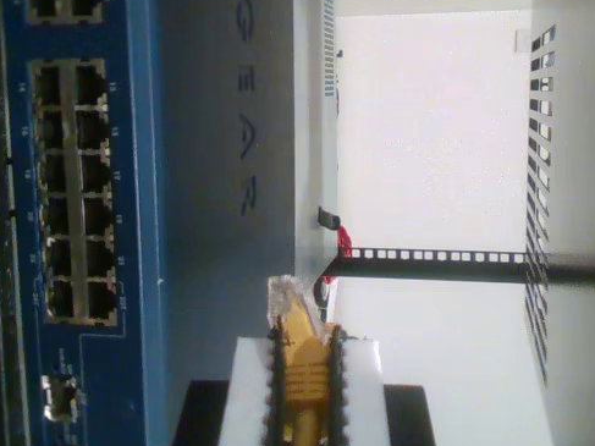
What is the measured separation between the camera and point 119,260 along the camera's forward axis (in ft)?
0.805

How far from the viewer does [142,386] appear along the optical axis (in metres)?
0.251

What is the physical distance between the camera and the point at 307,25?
65.1 centimetres

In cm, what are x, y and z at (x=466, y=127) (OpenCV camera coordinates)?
(52.5, -29.7, 230.1)

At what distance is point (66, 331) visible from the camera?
0.831 ft

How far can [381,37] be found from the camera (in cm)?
237.0

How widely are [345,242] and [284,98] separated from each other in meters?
0.496

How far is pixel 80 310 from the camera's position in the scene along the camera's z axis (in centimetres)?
25.1

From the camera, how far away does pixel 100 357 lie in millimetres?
252

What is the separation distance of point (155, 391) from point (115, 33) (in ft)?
0.394

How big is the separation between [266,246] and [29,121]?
0.168 m

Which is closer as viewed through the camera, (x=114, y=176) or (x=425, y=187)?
(x=114, y=176)

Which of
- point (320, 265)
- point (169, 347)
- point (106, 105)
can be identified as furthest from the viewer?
point (320, 265)

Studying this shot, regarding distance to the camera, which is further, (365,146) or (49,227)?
(365,146)

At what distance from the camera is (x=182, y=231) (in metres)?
0.277

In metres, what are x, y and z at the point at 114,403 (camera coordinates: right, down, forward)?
(-0.061, 0.060, 0.254)

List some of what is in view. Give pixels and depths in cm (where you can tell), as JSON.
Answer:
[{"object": "blue network switch", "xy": [202, 148], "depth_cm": 29.3}, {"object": "yellow-orange cable", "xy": [303, 381]}]

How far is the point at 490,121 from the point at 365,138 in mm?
389
